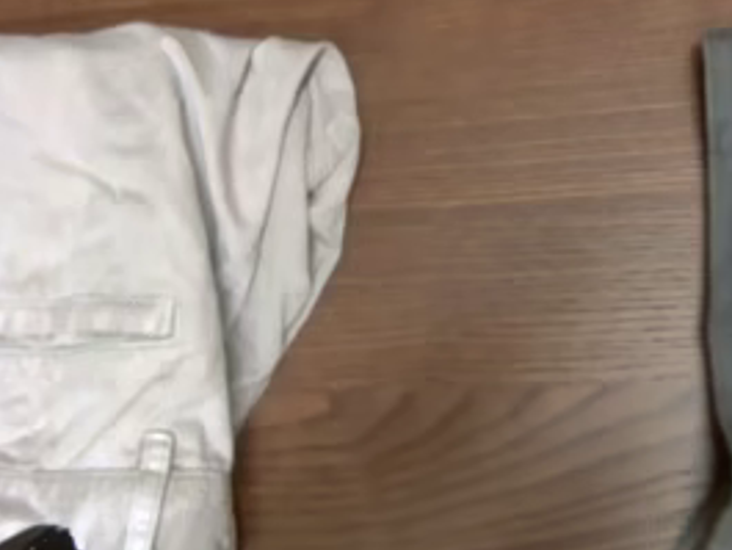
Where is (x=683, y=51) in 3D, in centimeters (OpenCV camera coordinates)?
(15.8, -11.2, 42.7)

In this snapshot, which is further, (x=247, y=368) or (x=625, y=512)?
(x=247, y=368)

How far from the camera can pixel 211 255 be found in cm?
42.2

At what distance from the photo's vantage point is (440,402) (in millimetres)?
429

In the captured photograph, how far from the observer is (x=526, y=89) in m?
0.444

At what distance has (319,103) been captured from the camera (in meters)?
0.442

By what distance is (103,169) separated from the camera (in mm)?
436

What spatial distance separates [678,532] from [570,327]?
0.106 metres

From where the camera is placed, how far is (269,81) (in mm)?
438

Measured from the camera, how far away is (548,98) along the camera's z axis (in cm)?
44.1

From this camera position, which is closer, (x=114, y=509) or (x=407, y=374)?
(x=114, y=509)

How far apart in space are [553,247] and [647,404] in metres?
0.087

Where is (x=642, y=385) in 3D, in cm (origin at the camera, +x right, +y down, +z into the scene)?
(12.9, 5.2, 40.6)

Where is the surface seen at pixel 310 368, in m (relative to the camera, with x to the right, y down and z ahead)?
(-0.025, 0.046, 0.448)

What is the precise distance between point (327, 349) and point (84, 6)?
23.5 cm

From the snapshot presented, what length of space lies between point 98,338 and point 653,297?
25.2 cm

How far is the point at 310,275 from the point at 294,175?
48 mm

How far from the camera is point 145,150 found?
0.428m

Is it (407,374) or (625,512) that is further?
(407,374)

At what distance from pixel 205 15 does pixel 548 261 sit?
0.227 m

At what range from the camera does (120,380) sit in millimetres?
410
